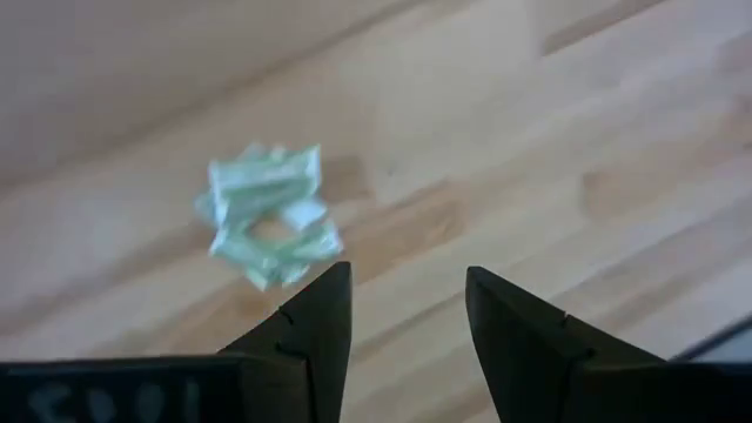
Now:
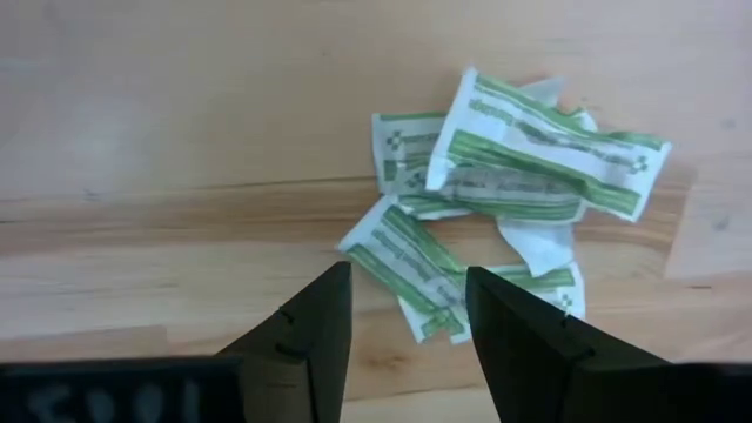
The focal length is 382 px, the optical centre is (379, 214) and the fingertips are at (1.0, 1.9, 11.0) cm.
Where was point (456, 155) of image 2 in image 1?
[226, 198]
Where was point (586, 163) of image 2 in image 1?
[285, 174]
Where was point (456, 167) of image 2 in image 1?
[229, 203]
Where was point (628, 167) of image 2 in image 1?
[303, 166]
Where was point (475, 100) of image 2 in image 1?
[222, 172]
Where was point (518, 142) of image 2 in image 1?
[251, 179]
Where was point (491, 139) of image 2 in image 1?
[240, 183]
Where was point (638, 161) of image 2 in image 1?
[305, 164]
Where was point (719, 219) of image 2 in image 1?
[387, 170]
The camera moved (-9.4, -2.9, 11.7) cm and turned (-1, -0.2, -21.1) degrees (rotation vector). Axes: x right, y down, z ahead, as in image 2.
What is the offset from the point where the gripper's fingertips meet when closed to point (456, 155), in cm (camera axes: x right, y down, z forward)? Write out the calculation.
In image 1: (226, 198)
Lens distortion: small
With the camera's turn undone = (226, 198) rotated by (1, 0.2, 21.1) degrees = (244, 138)
Shift in x = 244 - 456 = -212 px
Pixels from centre = 244 - 379 = -135 px
Depth = (focal length × move right - pixels from centre × move ahead) / shift = (382 × (-9.4) - (-135) × 11.7) / (-212) = (-3590.8 - (-1579.5)) / (-212) = -2011.3 / (-212) = 9.5 cm
Right of the camera = (x - centre x) × depth / focal length = (456 - 379) × 9.5 / 382 = 1.9 cm
Down from the camera = (y - centre y) × depth / focal length = (155 - 214) × 9.5 / 382 = -1.5 cm
Offset = (right, down, depth) - fingertips = (1.9, -1.5, 9.5) - (1.0, 1.9, 11.0) = (0.9, -3.4, -1.5) cm
Would the fingertips close on that exact spot? no
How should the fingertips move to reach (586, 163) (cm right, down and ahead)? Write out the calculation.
In image 1: (285, 174)
Lens distortion: small
With the camera's turn undone = (285, 174) rotated by (1, 0.2, 21.1) degrees = (308, 136)
Shift in x = 308 - 586 = -278 px
Pixels from centre = 308 - 379 = -71 px
Depth = (focal length × move right - pixels from centre × move ahead) / shift = (382 × (-9.4) - (-71) × 11.7) / (-278) = (-3590.8 - (-830.7)) / (-278) = -2760.1 / (-278) = 9.9 cm
Right of the camera = (x - centre x) × depth / focal length = (586 - 379) × 9.9 / 382 = 5.4 cm
Down from the camera = (y - centre y) × depth / focal length = (163 - 214) × 9.9 / 382 = -1.3 cm
Offset = (right, down, depth) - fingertips = (5.4, -1.3, 9.9) - (1.0, 1.9, 11.0) = (4.4, -3.2, -1.1) cm
Would the fingertips close on that exact spot? no
